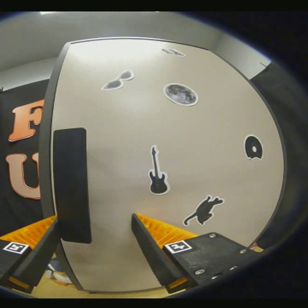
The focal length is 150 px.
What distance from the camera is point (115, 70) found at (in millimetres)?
182

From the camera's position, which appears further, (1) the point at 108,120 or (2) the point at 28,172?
(2) the point at 28,172

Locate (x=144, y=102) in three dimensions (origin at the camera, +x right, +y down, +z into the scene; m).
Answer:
(-0.008, -0.072, 0.176)

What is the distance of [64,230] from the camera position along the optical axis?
102 mm

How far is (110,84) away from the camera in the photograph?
0.568 feet

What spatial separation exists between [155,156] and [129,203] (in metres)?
0.06

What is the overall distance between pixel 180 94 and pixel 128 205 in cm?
17.2

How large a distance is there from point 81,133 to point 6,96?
3.440 feet

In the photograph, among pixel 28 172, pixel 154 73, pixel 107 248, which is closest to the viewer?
pixel 107 248

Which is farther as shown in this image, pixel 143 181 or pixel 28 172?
pixel 28 172

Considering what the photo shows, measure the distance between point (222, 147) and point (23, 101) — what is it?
100.6 centimetres

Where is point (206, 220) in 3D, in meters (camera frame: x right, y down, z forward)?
(0.074, 0.090, 0.166)

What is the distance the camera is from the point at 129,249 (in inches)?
5.57

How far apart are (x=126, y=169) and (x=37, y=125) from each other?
2.409ft

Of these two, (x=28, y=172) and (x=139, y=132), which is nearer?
(x=139, y=132)

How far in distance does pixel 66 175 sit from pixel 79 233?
63 millimetres

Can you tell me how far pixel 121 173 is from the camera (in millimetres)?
153

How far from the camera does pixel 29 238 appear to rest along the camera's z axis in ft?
0.21

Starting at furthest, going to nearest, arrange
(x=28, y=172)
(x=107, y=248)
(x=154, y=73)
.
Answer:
1. (x=28, y=172)
2. (x=154, y=73)
3. (x=107, y=248)

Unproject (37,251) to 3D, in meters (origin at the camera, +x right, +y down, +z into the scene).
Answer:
(-0.064, 0.071, 0.052)

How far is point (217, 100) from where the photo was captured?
20.6 cm

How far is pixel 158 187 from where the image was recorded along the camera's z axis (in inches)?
6.28

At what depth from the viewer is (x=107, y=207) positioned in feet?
0.47
